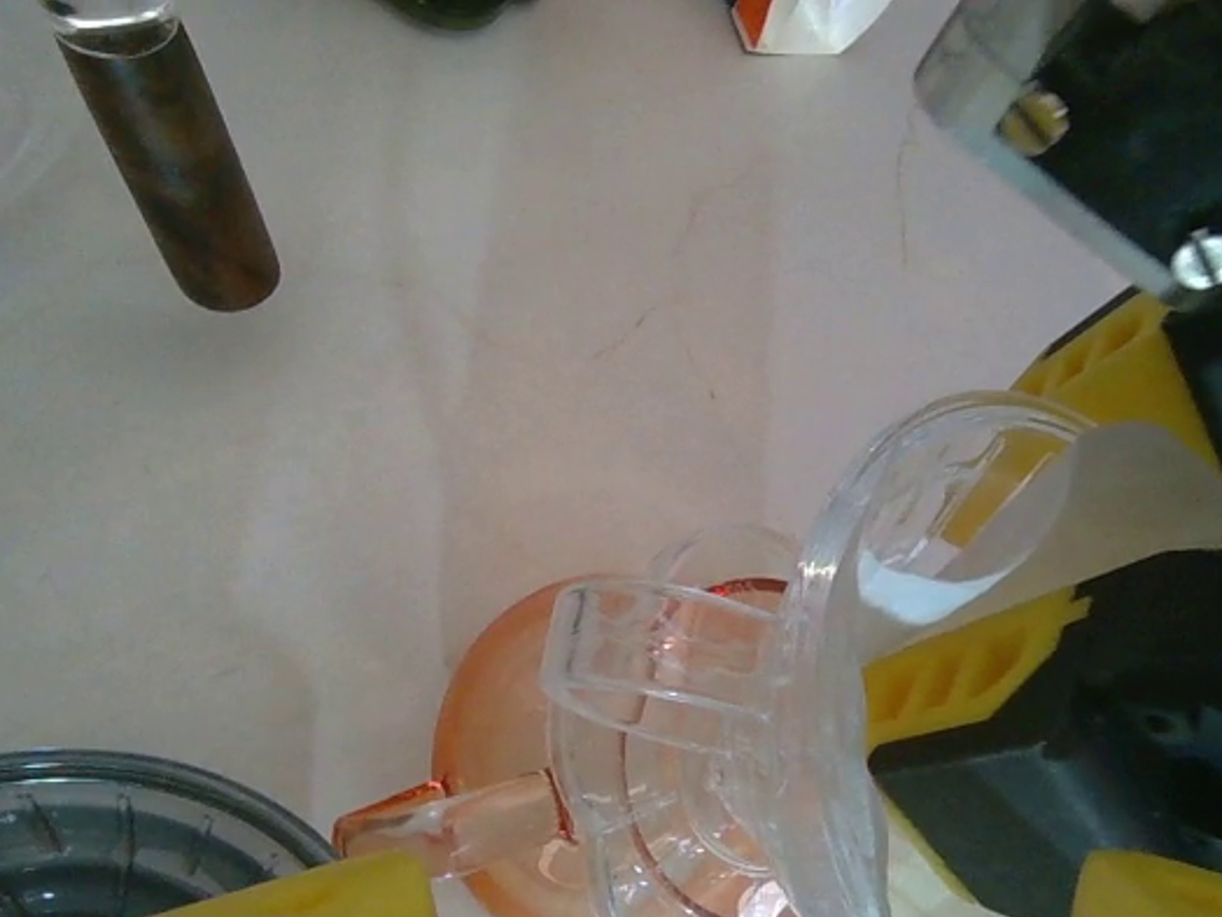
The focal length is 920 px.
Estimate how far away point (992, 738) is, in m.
0.109
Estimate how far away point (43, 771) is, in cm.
13.3
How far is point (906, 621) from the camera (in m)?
0.136
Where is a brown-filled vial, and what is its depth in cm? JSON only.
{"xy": [169, 162], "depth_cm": 17.3}
